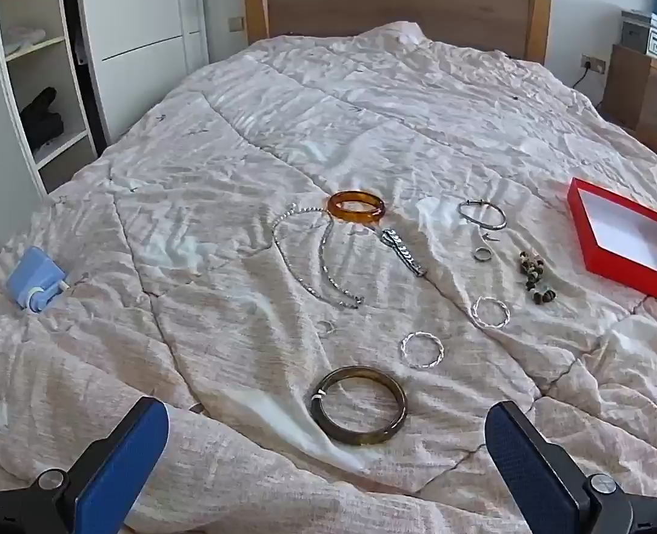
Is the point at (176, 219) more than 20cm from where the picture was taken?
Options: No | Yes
Yes
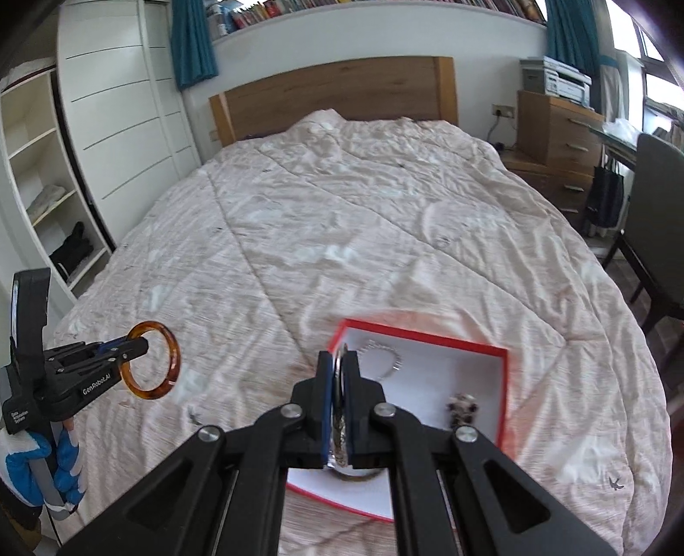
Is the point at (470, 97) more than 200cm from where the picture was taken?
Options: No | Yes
No
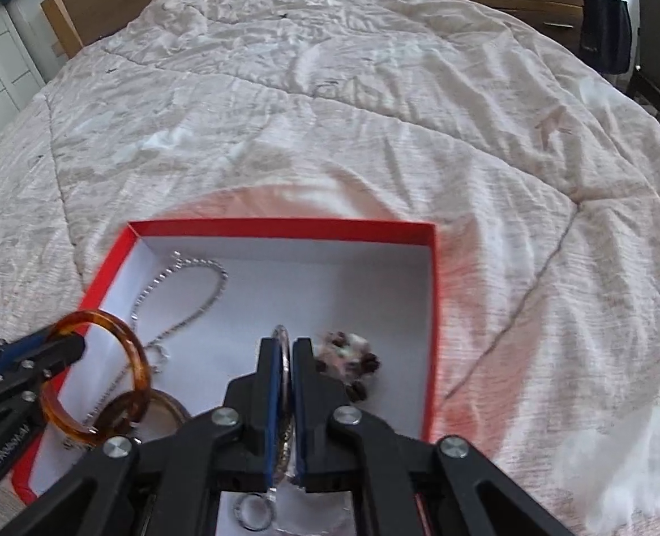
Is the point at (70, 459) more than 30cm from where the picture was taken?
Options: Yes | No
No
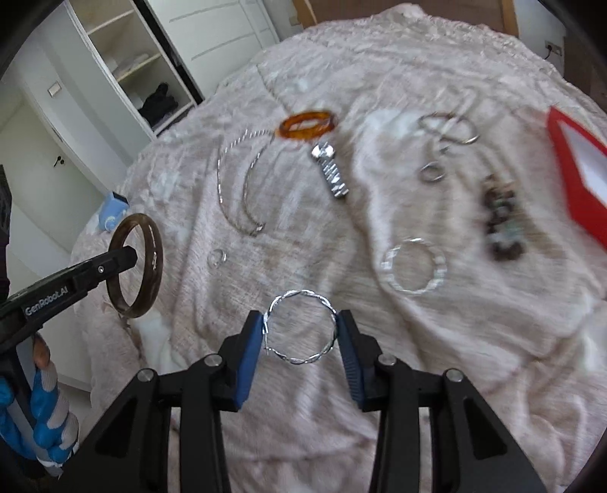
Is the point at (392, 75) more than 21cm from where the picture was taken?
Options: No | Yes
Yes
